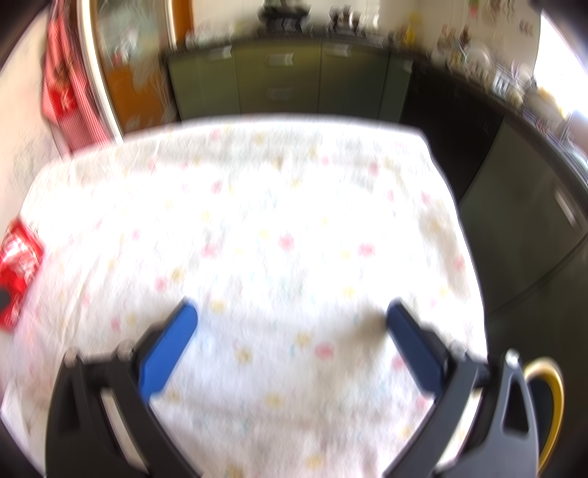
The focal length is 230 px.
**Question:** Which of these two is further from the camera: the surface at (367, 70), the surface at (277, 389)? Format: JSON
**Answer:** {"answer": "surface at (367, 70)"}

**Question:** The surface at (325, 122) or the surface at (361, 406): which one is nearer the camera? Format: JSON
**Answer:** {"answer": "surface at (361, 406)"}

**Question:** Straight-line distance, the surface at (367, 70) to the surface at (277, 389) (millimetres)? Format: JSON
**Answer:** {"answer_mm": 1417}

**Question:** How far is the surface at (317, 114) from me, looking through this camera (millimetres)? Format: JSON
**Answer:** {"answer_mm": 1220}

